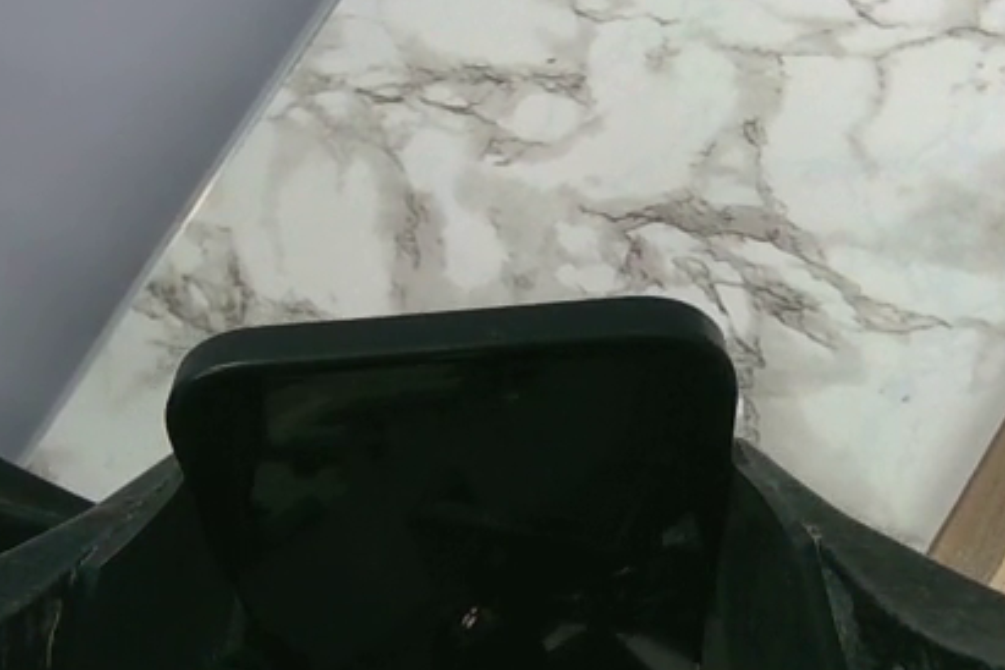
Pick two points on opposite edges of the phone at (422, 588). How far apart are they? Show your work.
Actual size ≈ 6.7 cm
Edges: (243, 603), (714, 564)
Size in the image = sqrt((714 - 243)^2 + (603 - 564)^2) = 473 px
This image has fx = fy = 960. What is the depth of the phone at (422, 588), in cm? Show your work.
Depth = focal length * actual size / size in the image = 960 * 6.7 / 473 = 13.6 cm
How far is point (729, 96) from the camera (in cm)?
41.9
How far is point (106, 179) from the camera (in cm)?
51.5
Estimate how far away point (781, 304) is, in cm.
38.0
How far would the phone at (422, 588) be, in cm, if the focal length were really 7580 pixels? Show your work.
Depth = focal length * actual size / size in the image = 7580 * 6.7 / 473 = 107.4 cm
